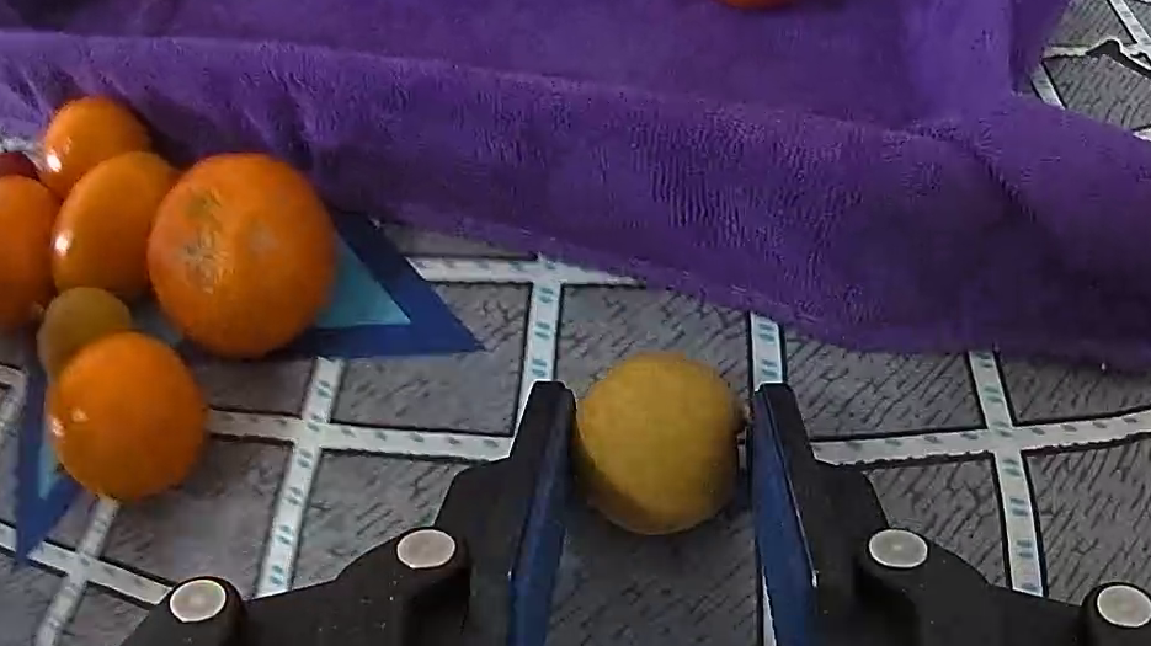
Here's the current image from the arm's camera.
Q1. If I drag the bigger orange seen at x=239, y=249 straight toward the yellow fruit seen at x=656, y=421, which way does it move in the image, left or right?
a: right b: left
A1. a: right

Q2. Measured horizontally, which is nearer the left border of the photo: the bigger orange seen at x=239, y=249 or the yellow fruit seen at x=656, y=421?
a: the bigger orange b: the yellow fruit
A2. a: the bigger orange

